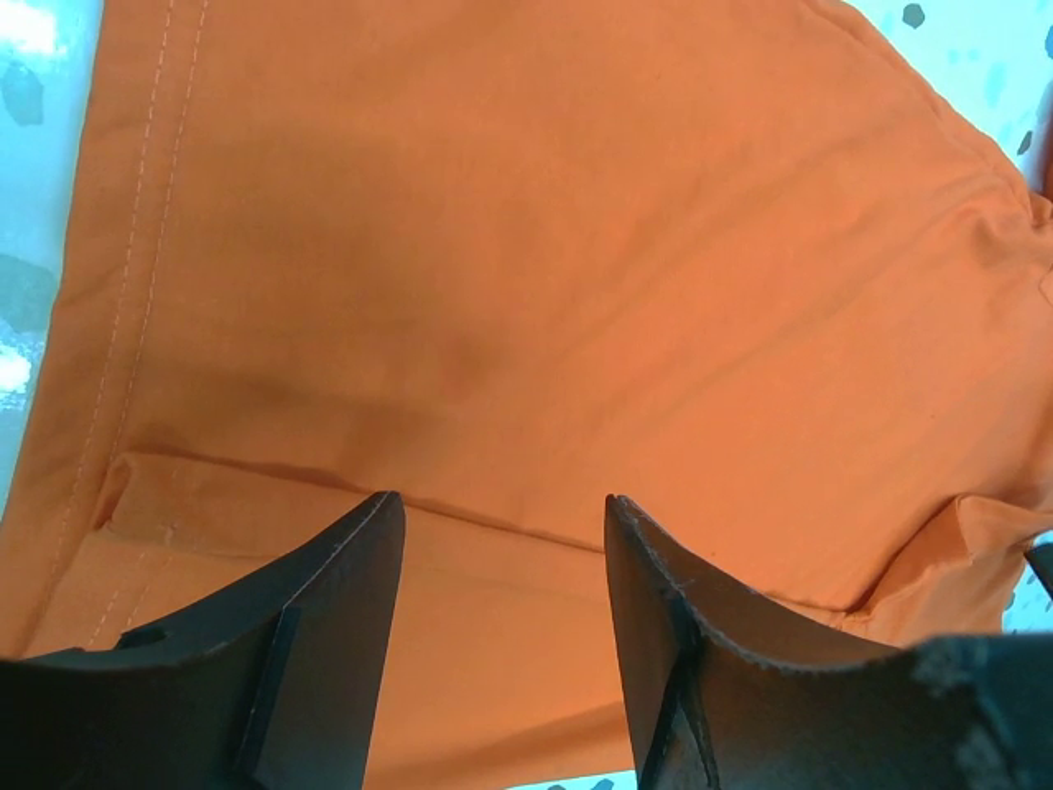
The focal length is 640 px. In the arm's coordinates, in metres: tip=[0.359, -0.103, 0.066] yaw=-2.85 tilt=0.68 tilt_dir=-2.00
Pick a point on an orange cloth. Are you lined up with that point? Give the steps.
Orange cloth: at (514, 262)
Spot straight below the gripper: (422, 426)
Gap right in the picture ≈ 0.031 m
Gap up in the picture ≈ 0.047 m
Picture right, in the arm's axes = (cos(yaw), sin(yaw)) = (cos(-2.85), sin(-2.85)) = (-0.958, -0.287)
Picture up, in the arm's axes = (-sin(yaw), cos(yaw)) = (0.287, -0.958)
Move = gap right * picture right + gap up * picture up = 0.031 * (-0.958, -0.287) + 0.047 * (0.287, -0.958) = (-0.016, -0.054) m
New position = tip + move = (0.359, -0.103) + (-0.016, -0.054) = (0.343, -0.157) m
Distance to move = sqrt((-0.016)^2 + (-0.054)^2) = 0.056 m
Lined up (within 0.02 m)? 0.056 >= 0.02, so no
